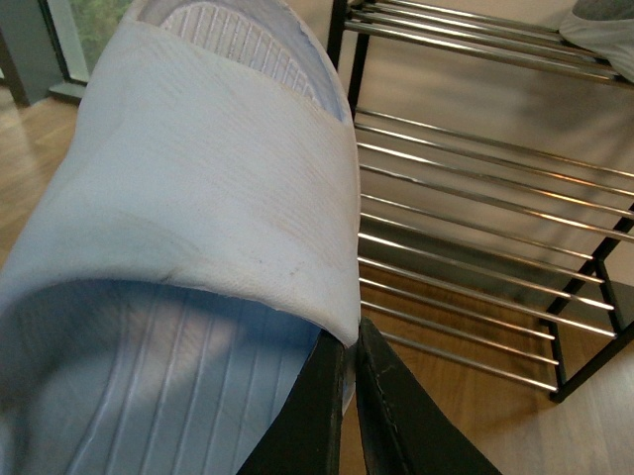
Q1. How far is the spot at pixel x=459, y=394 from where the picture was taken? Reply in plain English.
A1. Seen from the camera, the spot at pixel x=459, y=394 lies at a depth of 63.9 centimetres.

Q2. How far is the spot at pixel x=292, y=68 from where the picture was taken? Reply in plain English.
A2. Seen from the camera, the spot at pixel x=292, y=68 lies at a depth of 12.6 centimetres.

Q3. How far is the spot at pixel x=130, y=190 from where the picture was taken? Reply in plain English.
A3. Seen from the camera, the spot at pixel x=130, y=190 lies at a depth of 7.5 centimetres.

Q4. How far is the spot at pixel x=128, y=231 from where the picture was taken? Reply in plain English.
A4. Seen from the camera, the spot at pixel x=128, y=231 lies at a depth of 7.0 centimetres.

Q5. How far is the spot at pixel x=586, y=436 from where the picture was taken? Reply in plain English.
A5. Seen from the camera, the spot at pixel x=586, y=436 lies at a depth of 61.1 centimetres.

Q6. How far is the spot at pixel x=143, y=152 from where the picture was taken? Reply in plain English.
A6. Seen from the camera, the spot at pixel x=143, y=152 lies at a depth of 8.0 centimetres.

